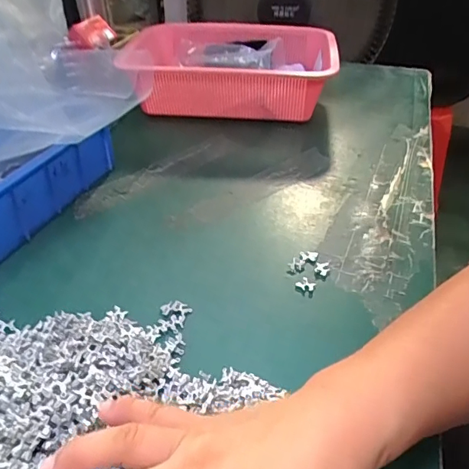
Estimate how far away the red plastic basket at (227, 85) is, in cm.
67.6
